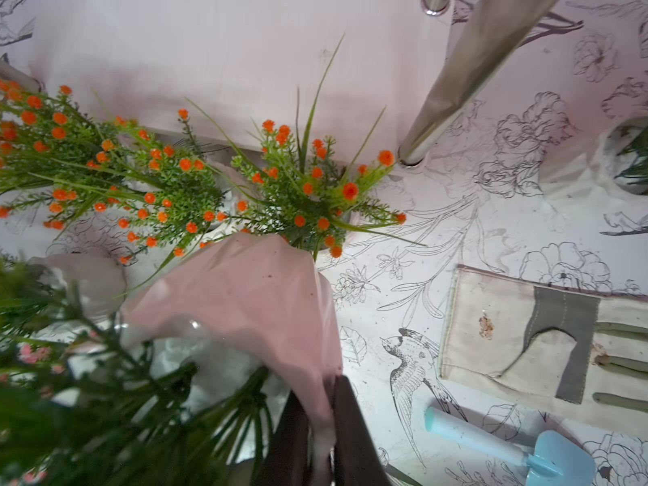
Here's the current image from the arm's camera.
* **distance from camera to the point at 81,249 (centimeters):** 38.8
* **d(the point at 591,59, the point at 542,206) (centimeters):** 18.4
* **distance camera to the point at 522,99 (centimeters):** 34.9
* **depth at the point at 97,16 (centimeters):** 32.9
* **the point at 542,206 distance from lens (centimeters):** 34.3
* **farther item, the point at 589,159 vs the point at 591,59:** point at 591,59
* **camera-to-point at 192,184 distance (centimeters):** 23.2
